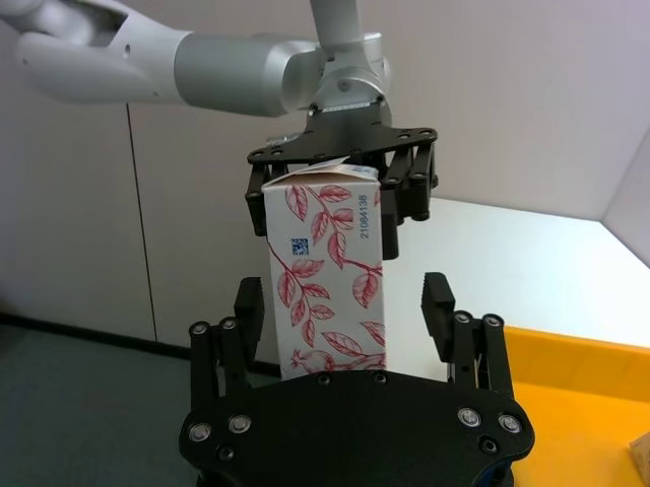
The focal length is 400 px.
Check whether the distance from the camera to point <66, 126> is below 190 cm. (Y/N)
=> Y
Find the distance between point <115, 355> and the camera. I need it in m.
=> Roughly 1.190 m.
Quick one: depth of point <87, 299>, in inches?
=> It's 44.3 in away.
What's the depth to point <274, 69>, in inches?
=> Approximately 14.6 in.
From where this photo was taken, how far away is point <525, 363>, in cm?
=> The camera is 39.0 cm from point <525, 363>.
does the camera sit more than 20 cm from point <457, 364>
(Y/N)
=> N
